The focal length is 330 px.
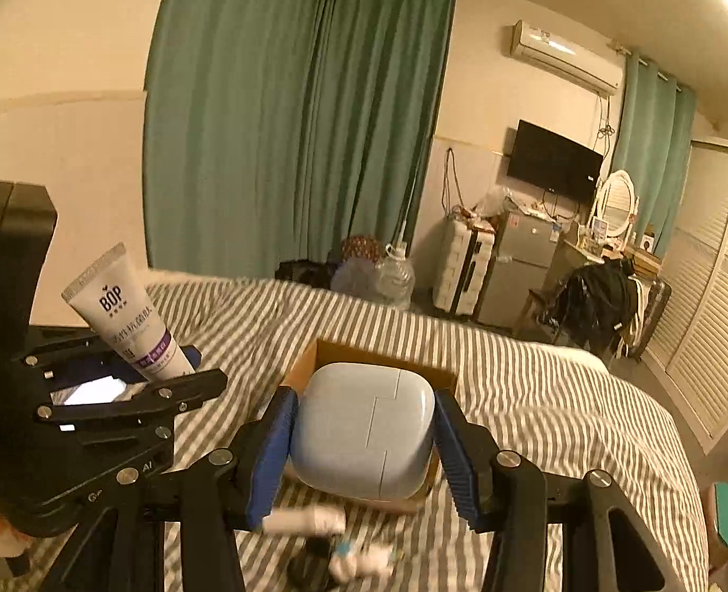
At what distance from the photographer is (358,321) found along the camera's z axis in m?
0.673

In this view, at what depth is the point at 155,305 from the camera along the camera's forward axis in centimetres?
58.5

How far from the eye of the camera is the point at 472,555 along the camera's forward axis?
239 mm

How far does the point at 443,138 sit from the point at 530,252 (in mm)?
981

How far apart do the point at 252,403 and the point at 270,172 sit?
65.26 inches

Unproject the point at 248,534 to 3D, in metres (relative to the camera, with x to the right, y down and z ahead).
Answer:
(-0.139, 0.282, 0.295)

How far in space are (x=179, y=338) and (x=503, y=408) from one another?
60.1cm

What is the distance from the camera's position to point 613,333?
3.790 feet

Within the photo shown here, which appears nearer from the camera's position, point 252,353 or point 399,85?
point 252,353

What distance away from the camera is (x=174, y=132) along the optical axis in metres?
0.886

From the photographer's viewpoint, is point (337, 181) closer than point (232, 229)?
No

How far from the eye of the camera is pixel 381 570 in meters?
0.251

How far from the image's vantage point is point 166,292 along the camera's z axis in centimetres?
64.4

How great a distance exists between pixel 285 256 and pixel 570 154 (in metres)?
2.259

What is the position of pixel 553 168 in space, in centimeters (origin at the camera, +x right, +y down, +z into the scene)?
(134.3, -92.5, 192.7)

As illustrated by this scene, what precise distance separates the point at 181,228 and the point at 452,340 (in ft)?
3.419

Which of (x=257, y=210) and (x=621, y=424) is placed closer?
(x=621, y=424)

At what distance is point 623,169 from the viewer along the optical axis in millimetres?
1782

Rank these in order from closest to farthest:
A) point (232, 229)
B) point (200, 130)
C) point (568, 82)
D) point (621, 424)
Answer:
point (621, 424)
point (200, 130)
point (232, 229)
point (568, 82)

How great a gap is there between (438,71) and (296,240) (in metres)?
1.655

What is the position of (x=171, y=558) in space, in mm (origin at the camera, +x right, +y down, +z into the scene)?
(-211, 283, 221)

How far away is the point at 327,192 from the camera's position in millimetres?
2352

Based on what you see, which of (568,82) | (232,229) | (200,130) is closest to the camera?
(200,130)
